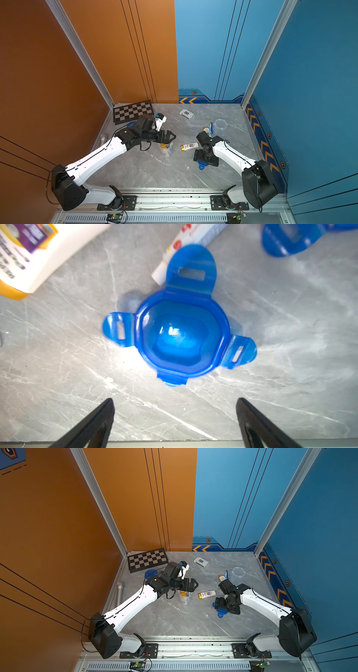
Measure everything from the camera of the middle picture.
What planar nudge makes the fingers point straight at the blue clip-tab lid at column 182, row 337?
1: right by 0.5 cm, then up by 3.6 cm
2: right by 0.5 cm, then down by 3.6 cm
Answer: 1
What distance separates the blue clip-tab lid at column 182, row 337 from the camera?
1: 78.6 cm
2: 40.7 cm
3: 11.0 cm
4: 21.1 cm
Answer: 3
